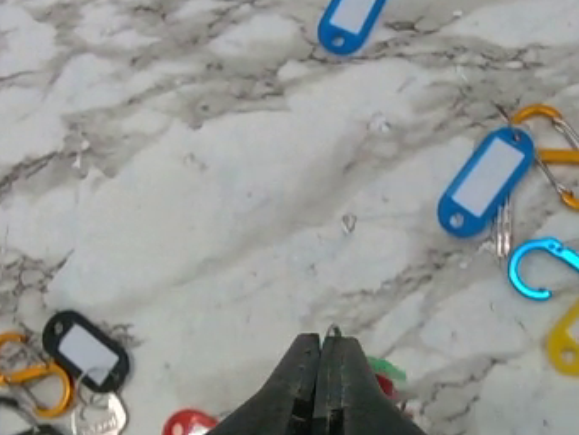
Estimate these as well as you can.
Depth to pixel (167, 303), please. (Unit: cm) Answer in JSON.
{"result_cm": 29.2}
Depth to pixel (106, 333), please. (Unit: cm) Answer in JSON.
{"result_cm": 29.5}
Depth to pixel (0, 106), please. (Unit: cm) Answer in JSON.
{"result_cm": 35.8}
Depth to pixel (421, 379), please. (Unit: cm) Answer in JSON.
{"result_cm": 24.7}
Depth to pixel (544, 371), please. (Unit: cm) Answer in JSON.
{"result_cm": 23.4}
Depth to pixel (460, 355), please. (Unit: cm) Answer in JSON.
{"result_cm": 24.6}
